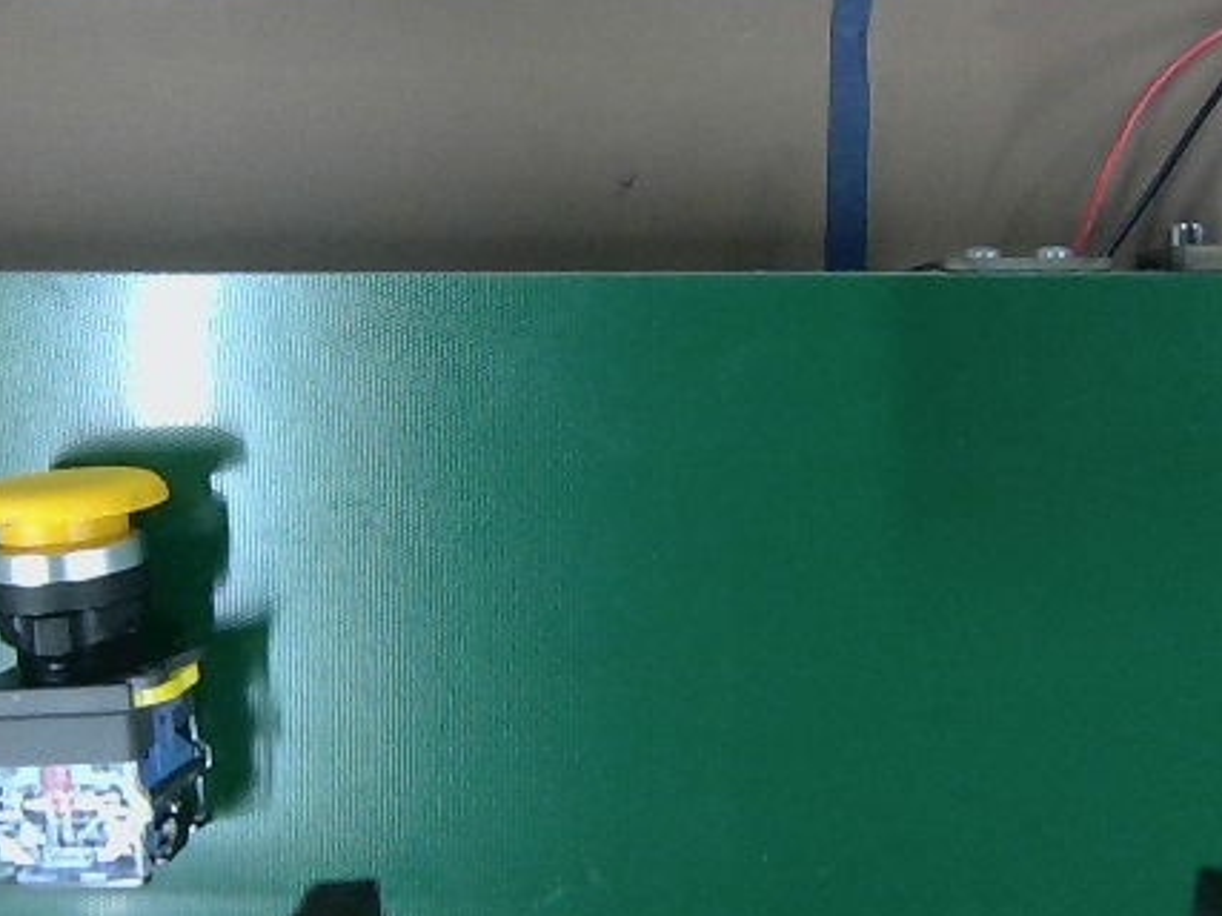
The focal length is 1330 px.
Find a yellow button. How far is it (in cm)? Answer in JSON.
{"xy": [75, 510], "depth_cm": 26.0}
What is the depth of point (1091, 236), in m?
0.331
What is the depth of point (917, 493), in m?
0.267
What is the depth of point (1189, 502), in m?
0.266
